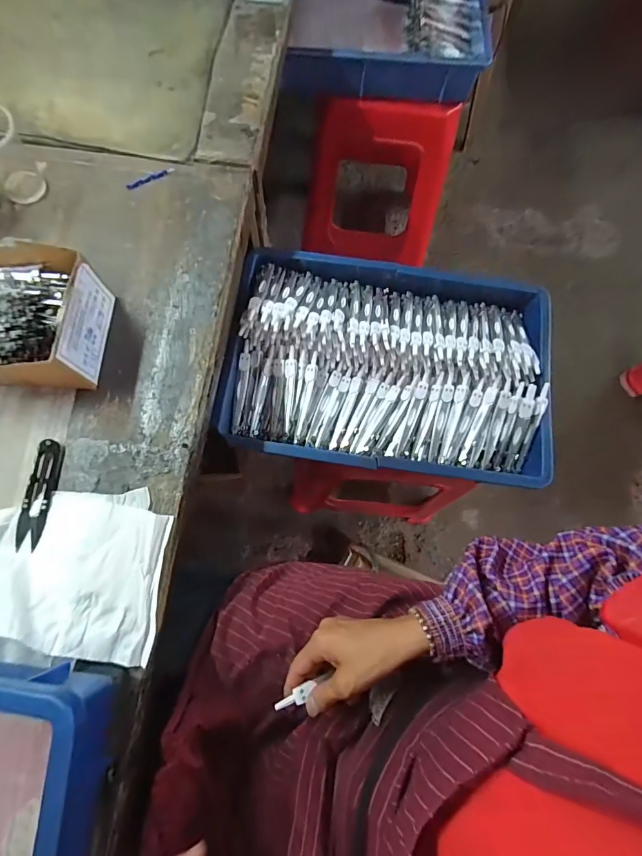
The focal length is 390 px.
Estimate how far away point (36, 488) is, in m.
0.36
